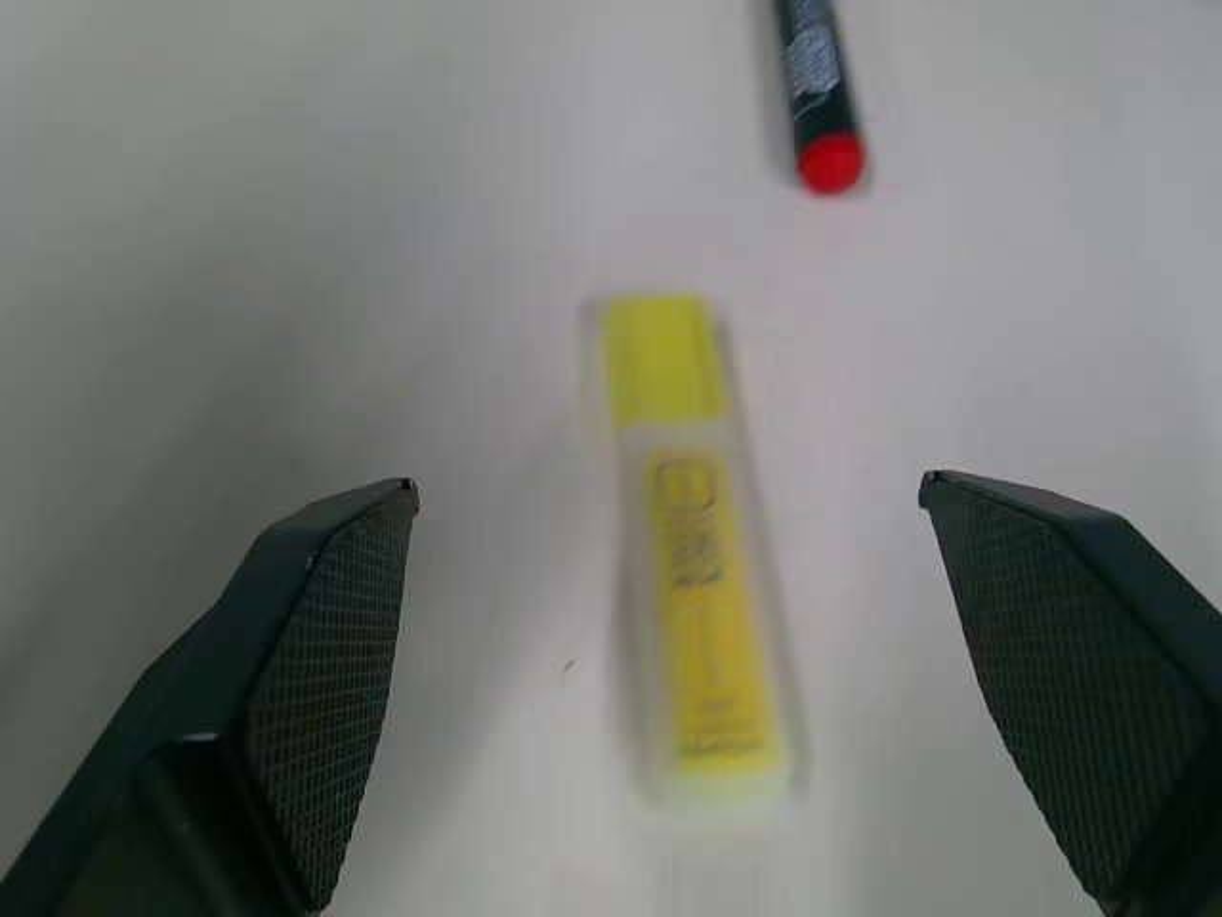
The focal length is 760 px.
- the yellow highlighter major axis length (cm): 12.2
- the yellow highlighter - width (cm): 3.0
